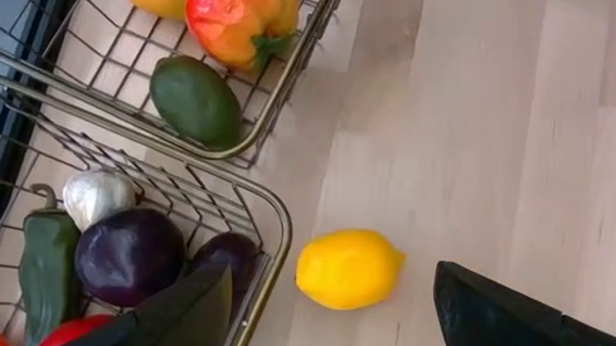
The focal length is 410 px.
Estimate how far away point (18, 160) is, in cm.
32.2
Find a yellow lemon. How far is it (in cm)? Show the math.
Location: (349, 267)
Endpoints: (295, 269), (401, 269)
Size in the image = 401 - 295 = 106 px
Real size ~ 6.7 cm
Depth = focal length * real size / size in the image = 410 * 6.7 / 106 = 25.9 cm
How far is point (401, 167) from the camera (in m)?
0.30
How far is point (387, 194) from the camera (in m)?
0.30
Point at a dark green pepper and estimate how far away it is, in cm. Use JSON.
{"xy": [48, 267], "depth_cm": 27.3}
